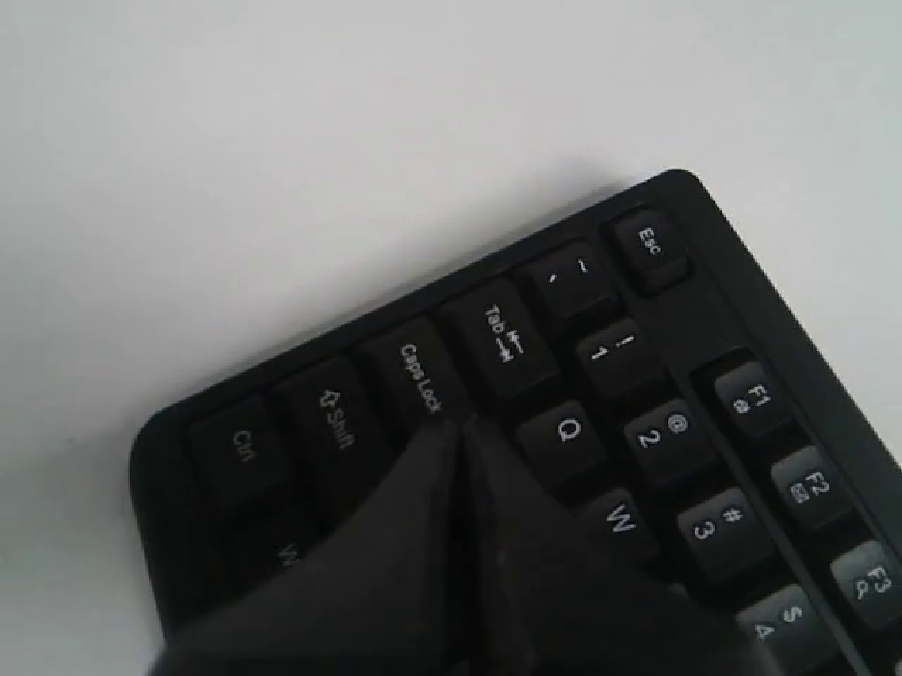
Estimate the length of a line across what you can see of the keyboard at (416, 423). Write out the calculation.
Actual size ≈ 14.4 cm
Endpoints: (148, 423), (866, 423)
Size in the image = 866 − 148 = 718 px
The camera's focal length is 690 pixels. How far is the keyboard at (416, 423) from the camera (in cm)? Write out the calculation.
Depth = focal length × actual size / size in the image = 690 × 14.4 / 718 = 13.8 cm
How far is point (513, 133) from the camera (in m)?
0.183
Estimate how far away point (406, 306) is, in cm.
15.0
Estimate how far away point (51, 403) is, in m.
0.157
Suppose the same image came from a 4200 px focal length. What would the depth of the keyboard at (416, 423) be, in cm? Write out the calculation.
Depth = focal length × actual size / size in the image = 4200 × 14.4 / 718 = 84.2 cm
